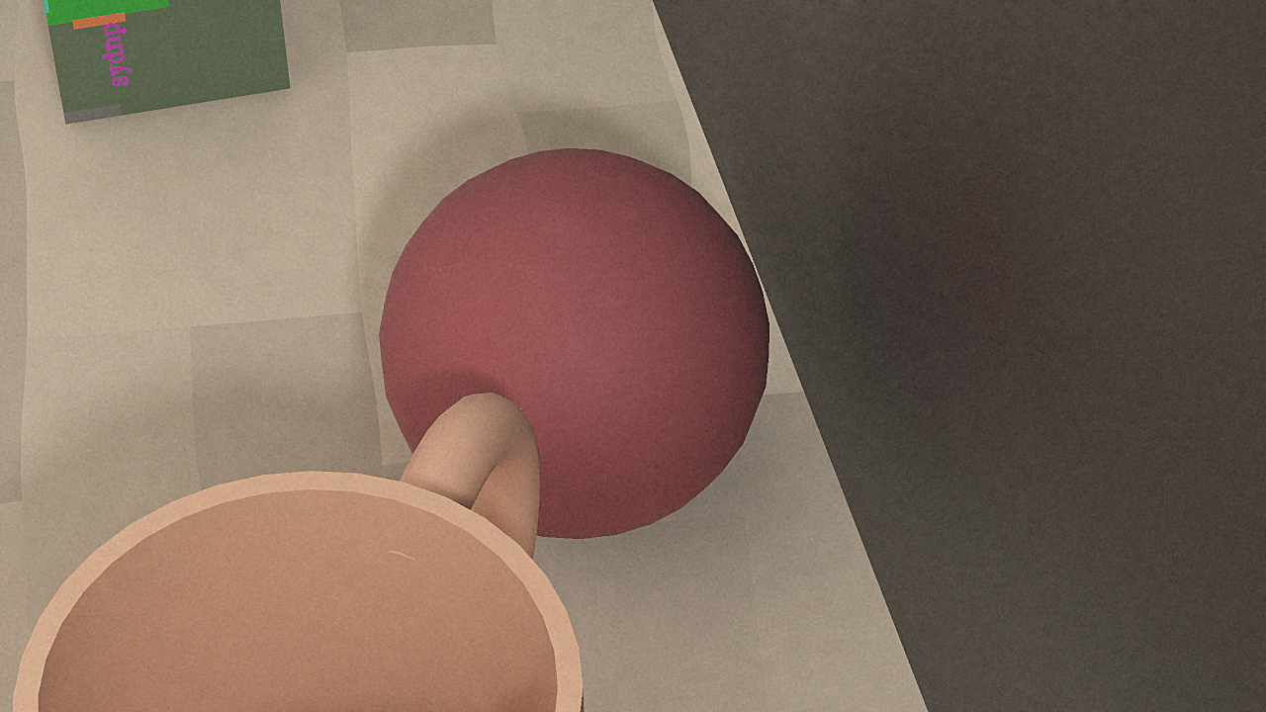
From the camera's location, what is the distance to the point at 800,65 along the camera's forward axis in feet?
1.861

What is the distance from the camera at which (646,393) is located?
55.7 centimetres

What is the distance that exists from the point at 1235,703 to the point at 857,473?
16.9cm

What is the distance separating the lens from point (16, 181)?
0.646m

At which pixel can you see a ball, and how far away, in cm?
(585, 330), 55.5 cm

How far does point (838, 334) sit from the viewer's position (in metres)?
0.580

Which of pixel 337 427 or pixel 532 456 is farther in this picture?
pixel 337 427

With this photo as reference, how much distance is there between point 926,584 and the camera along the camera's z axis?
0.558 metres

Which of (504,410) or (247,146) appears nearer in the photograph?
(504,410)

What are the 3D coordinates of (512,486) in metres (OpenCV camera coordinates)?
(-0.016, 0.018, 0.544)

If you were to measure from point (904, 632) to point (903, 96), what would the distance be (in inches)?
3.91

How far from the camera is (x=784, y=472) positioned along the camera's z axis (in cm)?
60.3

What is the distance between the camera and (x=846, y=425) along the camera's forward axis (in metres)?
0.588

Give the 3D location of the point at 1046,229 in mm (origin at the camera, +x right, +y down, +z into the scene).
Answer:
(47, -14, 457)

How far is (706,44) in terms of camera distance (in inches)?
24.88

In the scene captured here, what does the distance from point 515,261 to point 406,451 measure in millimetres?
59

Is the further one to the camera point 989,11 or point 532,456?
point 532,456

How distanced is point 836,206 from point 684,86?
0.098m
